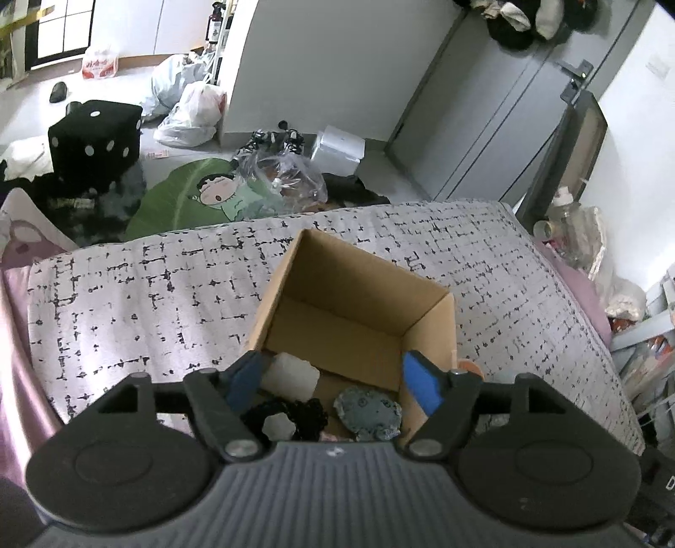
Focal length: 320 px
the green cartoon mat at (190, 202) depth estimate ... 37 in
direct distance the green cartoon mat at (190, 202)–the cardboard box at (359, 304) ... 33 in
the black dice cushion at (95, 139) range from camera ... 26 in
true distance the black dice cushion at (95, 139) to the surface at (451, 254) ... 39 in
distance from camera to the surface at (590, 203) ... 32 in
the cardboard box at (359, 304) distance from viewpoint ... 12 in
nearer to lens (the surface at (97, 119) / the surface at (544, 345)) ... the surface at (544, 345)
